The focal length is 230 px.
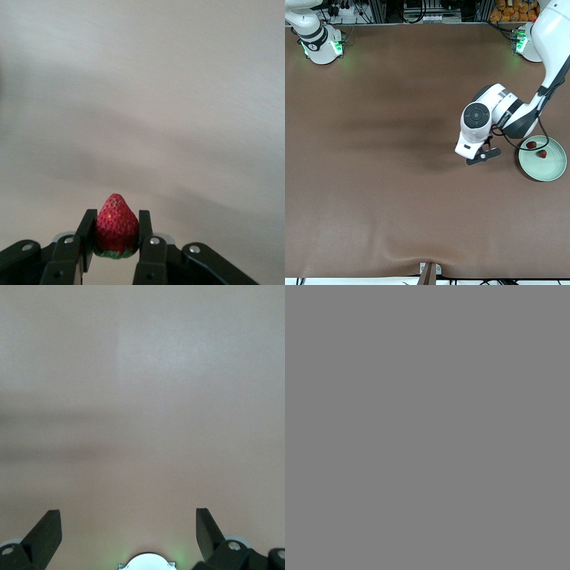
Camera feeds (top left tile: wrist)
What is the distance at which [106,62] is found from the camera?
21.6 centimetres

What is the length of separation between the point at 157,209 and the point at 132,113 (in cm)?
10.2

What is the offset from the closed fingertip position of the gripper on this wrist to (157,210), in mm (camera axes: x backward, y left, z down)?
(-76, -33, 6)

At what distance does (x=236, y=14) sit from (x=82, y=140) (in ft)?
0.588

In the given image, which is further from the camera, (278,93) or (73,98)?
(73,98)

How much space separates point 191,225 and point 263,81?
0.152 meters

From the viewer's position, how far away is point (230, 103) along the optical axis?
20.9cm

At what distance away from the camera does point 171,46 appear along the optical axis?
0.206m

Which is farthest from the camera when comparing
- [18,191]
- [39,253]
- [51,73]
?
[18,191]

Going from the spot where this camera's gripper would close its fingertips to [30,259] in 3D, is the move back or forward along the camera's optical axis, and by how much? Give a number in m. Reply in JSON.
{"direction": "back", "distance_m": 0.061}

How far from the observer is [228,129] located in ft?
0.701

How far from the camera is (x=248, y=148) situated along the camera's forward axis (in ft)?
0.704

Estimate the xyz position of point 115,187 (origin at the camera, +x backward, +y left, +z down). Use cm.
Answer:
(-24.1, 2.9, 4.7)

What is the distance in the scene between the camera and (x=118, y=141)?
0.230 m

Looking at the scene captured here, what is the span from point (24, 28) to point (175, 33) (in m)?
0.146

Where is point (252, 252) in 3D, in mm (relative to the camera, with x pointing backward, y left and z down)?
(-234, -110, 111)

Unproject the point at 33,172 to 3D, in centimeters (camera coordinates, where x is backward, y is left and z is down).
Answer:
(-25.1, 12.2, 3.4)

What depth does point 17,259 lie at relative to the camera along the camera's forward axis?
3.89 inches

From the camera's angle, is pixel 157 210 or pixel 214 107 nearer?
pixel 214 107

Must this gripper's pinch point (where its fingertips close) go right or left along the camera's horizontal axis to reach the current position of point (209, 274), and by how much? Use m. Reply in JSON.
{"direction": "right", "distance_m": 0.045}

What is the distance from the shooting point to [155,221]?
24.2 centimetres

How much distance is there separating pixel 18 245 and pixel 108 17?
0.194 metres

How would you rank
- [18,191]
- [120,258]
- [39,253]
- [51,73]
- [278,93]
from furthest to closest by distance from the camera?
[18,191] > [51,73] > [278,93] > [120,258] > [39,253]

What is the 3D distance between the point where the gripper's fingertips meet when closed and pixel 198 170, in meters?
0.102

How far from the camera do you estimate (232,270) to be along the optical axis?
3.81 inches

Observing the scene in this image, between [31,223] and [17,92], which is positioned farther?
[31,223]

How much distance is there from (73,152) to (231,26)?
187mm
